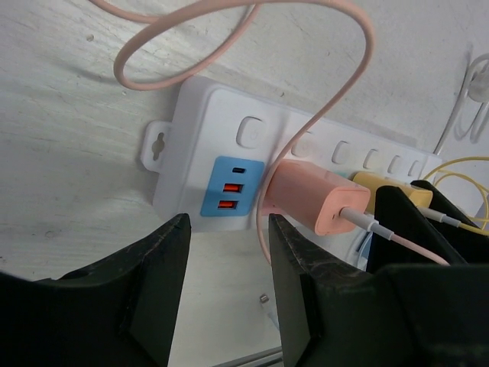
> If you scanned the image starting at its right edge, which would you reach last, the yellow plug at <422, 196> or the pink charger at <308, 191>?
The pink charger
> Which way does the yellow plug at <422, 196> travel if it's shoved outward, away from the photo's middle, right or left?
Right
> Counting objects from the left edge of the photo, would the long white plastic power strip at <219, 120> be counted before the pink charger at <308, 191>?
Yes
> Treated as a south-up map, would the long white plastic power strip at <219, 120> lie to the south of the pink charger at <308, 191>?
Yes
